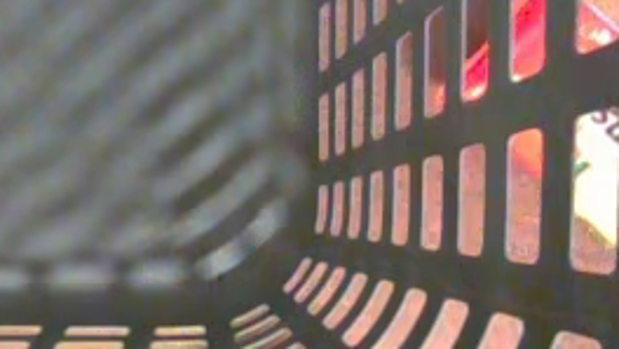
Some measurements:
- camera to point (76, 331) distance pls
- 308 millimetres
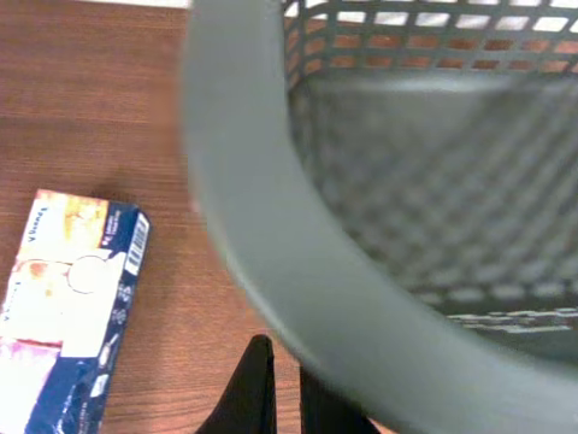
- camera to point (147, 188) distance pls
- 364 millimetres
